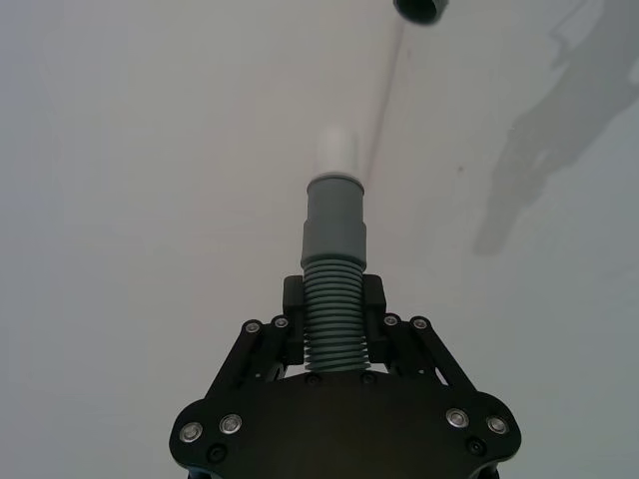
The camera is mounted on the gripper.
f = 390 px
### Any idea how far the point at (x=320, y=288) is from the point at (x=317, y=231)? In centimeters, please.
around 2.5 centimeters

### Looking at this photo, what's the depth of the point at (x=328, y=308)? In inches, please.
around 5.9 inches

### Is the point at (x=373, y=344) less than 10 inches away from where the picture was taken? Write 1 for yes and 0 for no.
1

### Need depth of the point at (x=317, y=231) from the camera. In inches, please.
around 6.5 inches

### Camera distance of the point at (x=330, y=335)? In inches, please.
around 5.8 inches

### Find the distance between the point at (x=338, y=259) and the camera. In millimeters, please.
around 159 millimeters

